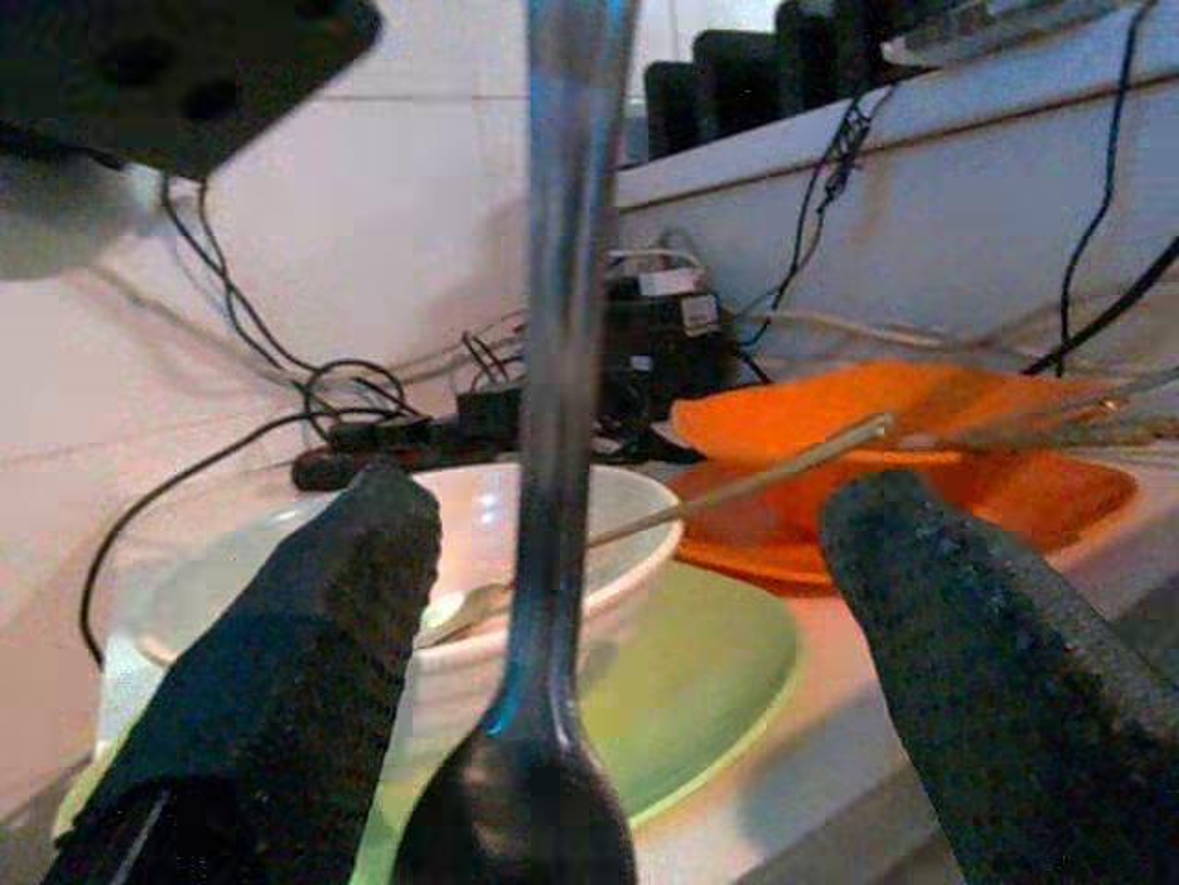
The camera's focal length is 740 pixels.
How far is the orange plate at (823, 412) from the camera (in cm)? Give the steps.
Real size ≈ 18.0 cm
Edges: (686, 438), (1025, 376)
Size in pixels = √((1025 − 686)² + (438 − 376)²) = 345 px
Depth = focal length × real size / size in pixels = 740 × 18.0 / 345 = 38.6 cm
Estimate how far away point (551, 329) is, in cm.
6.4
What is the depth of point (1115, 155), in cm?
40.4
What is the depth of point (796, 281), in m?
0.62
